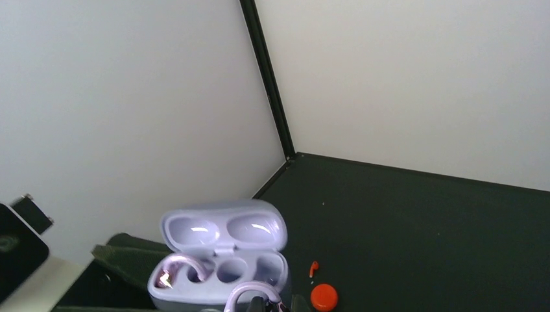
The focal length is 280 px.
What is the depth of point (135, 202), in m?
0.621
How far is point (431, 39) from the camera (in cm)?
57.7
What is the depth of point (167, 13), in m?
0.617
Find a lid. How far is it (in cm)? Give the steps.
Position in the image: (224, 227)
Edges: (161, 230), (284, 223)
Size in pixels = sqrt((284 - 161)**2 + (230 - 223)**2) = 123 px
True size ~ 5.9 cm
Distance from the camera = focal length * true size / size in pixels = 280 * 5.9 / 123 = 13.4 cm
